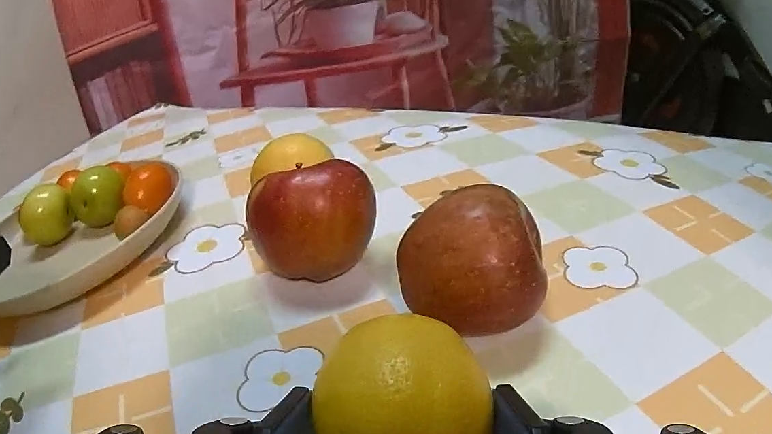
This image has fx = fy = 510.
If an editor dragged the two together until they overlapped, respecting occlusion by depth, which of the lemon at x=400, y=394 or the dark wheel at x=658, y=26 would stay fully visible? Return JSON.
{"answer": "the lemon"}
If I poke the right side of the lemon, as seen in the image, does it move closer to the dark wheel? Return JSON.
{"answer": "no"}
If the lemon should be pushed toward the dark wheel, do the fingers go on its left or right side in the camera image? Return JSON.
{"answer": "left"}
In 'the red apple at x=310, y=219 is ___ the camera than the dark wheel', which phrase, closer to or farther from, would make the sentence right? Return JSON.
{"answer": "closer to"}
